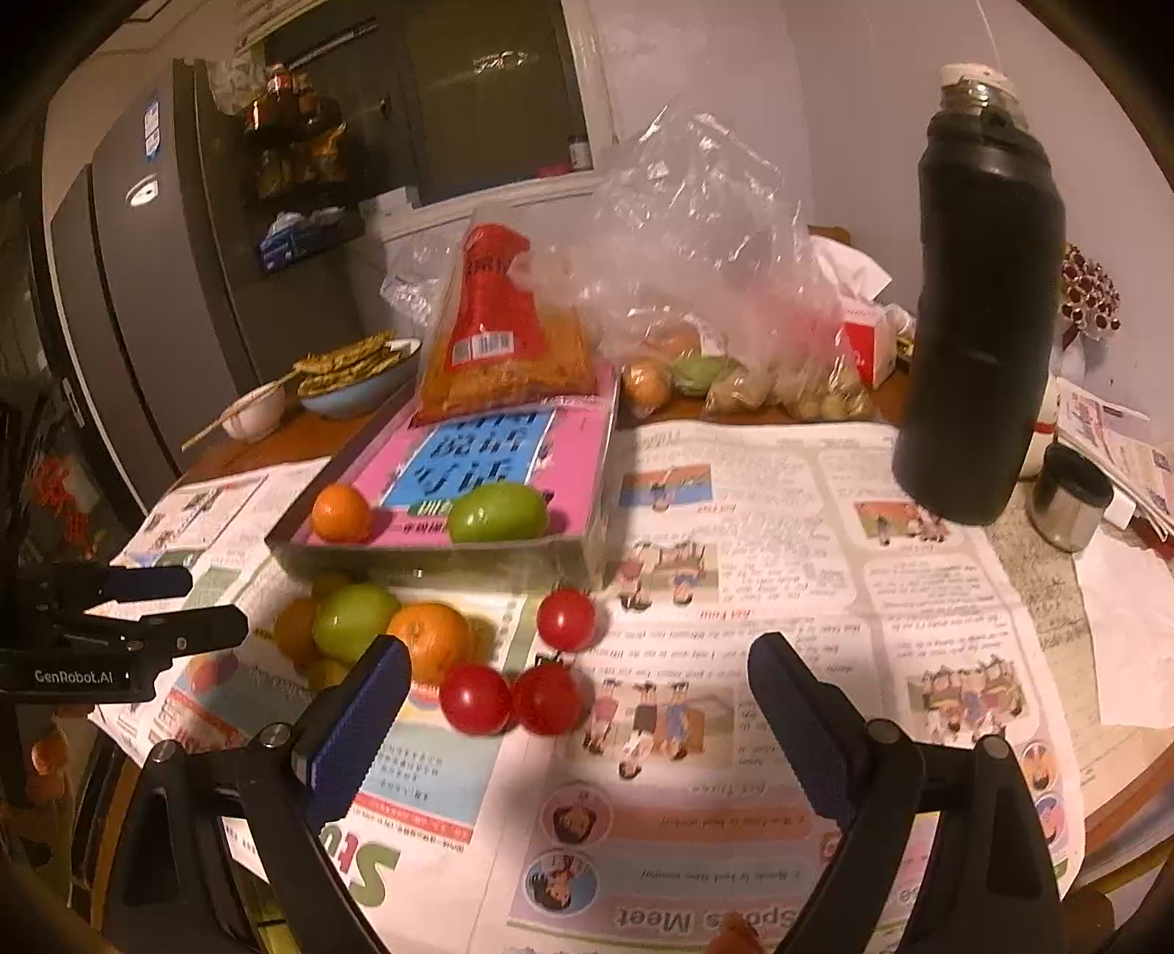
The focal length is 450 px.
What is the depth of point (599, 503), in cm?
23.6
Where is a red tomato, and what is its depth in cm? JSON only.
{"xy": [475, 693], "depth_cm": 16.6}
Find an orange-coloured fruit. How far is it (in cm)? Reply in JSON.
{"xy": [340, 518], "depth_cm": 25.7}
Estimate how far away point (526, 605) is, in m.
0.234
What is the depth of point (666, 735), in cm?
16.5
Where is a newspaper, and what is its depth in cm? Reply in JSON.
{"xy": [625, 833], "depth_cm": 13.5}
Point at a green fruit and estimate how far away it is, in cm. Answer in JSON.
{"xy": [495, 511], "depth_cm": 22.4}
